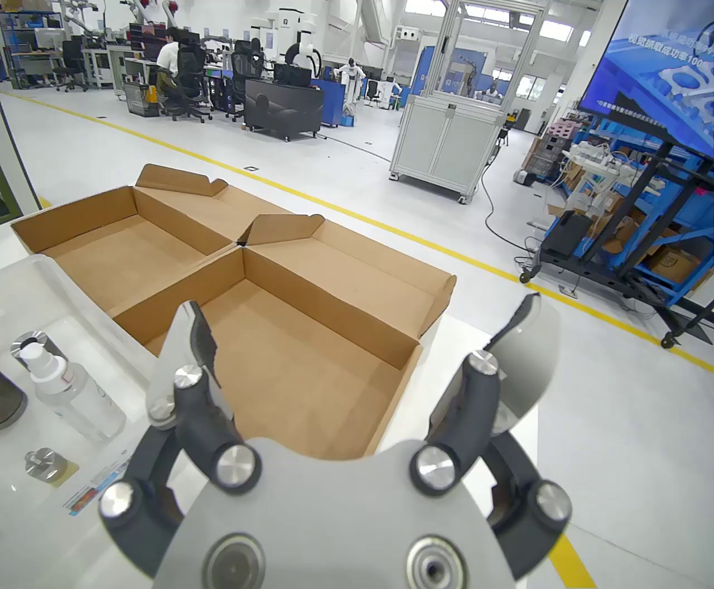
What depth would a depth sensor at the camera report for the point at (313, 145)? In meters, please. Use a full sentence.
Answer:
The point at (313, 145) appears at a camera distance of 3.86 meters.
Can you tell how far the point at (129, 59) is from the camera? In meters, please. Use a full sentence.
Answer:
From the viewpoint of this photo, the point at (129, 59) is 3.45 meters away.
How far away does the point at (82, 71) sit from the point where this was shot? In meters, please. Use a full sentence.
Answer:
The point at (82, 71) lies at roughly 4.10 meters from the camera.
Find the depth of the point at (154, 58). In meters, please. Use a full sentence.
Answer:
The distance from the camera to the point at (154, 58) comes out to 3.54 meters.
farther from camera: the point at (81, 227) than the point at (113, 428)? Write 1 for yes and 0 for no.
Answer:
1
Depth estimate for the point at (516, 189), please. In meters, please. Use a full sentence.
Answer:
The point at (516, 189) appears at a camera distance of 3.84 meters.
